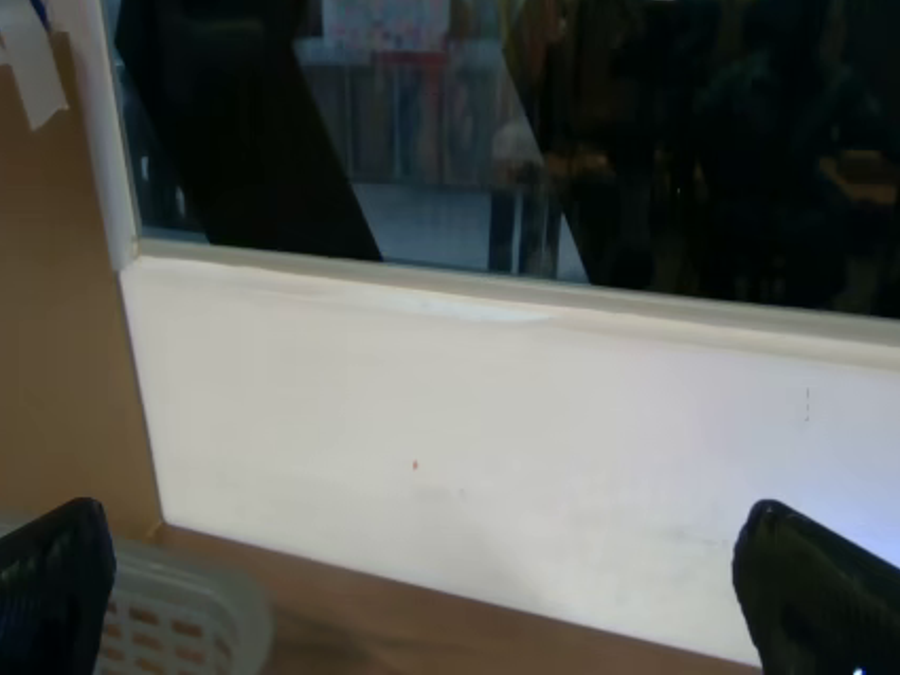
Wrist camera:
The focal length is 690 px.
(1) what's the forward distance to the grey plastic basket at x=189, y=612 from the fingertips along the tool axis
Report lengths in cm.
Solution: Around 24.5 cm forward.
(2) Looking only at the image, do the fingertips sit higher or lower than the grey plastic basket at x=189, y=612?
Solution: The fingertips are higher in the image.
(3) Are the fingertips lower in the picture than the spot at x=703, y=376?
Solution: Yes.
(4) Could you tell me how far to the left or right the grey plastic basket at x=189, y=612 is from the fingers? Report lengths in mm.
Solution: My estimate is 152 mm left.
